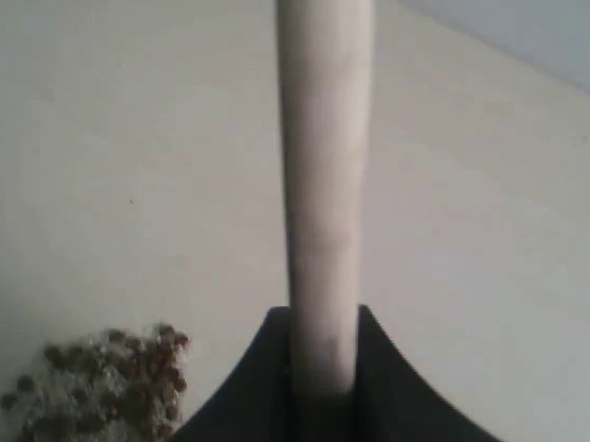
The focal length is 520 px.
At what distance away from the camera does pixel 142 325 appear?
0.32 metres

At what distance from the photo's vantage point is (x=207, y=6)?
465 millimetres

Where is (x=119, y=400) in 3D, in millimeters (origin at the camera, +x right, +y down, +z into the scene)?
(-94, 96, 291)

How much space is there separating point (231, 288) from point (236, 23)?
9.82 inches

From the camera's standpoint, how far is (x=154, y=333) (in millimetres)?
318

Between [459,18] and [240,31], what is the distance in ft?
0.71

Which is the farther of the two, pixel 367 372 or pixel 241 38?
pixel 241 38

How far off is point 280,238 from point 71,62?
0.701 feet

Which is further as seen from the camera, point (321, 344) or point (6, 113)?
point (6, 113)

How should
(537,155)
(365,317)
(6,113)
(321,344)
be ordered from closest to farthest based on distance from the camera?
(321,344)
(365,317)
(6,113)
(537,155)

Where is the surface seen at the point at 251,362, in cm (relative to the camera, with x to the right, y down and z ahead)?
(-0.8, 2.5, 9.3)

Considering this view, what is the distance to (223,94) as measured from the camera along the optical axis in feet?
1.38

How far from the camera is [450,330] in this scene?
0.36m

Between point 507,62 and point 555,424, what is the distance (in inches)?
13.15

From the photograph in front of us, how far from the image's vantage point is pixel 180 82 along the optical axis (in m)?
0.42

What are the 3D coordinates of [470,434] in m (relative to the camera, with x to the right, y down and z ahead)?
(0.023, 0.028, 0.070)

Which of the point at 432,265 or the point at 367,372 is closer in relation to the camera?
the point at 367,372

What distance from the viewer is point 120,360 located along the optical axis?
302 millimetres

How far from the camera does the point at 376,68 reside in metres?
0.47

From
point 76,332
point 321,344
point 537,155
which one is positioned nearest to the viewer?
point 321,344

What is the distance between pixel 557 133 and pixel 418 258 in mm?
205

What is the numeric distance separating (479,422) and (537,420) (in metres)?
0.04

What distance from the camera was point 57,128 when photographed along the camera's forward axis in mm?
376
